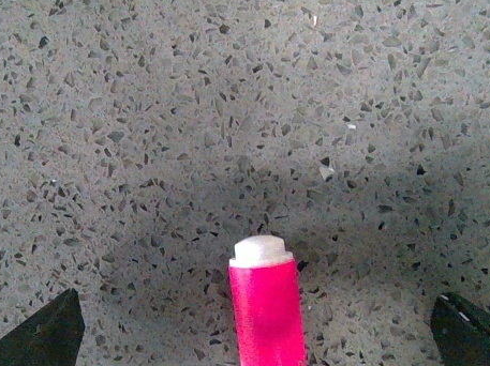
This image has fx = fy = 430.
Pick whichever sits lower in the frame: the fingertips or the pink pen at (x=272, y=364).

the pink pen at (x=272, y=364)

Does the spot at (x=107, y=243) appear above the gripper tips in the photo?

yes

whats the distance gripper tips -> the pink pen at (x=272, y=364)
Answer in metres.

0.015

